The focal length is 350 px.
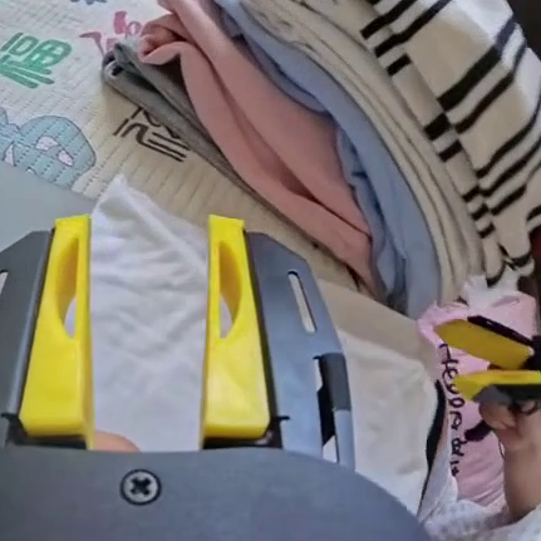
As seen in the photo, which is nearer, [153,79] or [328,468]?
[328,468]

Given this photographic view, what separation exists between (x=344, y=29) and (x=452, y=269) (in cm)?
21.4

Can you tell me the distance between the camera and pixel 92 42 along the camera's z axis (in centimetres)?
31.2

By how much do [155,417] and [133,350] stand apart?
0.151 ft

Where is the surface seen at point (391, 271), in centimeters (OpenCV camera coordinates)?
(10.5, 0.3, 30.9)

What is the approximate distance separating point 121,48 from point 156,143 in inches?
4.08

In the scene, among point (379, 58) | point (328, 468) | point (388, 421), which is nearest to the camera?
point (328, 468)

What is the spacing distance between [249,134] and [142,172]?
0.10 m

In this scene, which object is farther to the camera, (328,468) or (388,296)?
(388,296)

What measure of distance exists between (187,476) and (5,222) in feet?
0.83

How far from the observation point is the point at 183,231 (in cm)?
26.9

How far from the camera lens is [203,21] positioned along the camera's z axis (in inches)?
9.91

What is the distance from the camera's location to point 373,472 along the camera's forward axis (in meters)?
0.26

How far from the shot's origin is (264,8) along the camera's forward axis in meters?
0.25

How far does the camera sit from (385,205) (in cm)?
28.9

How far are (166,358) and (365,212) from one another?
0.650 ft

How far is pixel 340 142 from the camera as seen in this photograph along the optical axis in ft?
0.95

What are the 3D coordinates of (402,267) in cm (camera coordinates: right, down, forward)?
(11.4, 0.1, 30.5)

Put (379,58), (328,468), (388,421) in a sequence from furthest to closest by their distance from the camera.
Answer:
(388,421) → (379,58) → (328,468)

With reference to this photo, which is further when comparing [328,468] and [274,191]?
[274,191]

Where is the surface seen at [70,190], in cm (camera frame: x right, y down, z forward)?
(-15.8, -6.3, 24.4)

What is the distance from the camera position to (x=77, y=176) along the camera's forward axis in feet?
0.82

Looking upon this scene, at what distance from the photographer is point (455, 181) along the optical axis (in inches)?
10.37
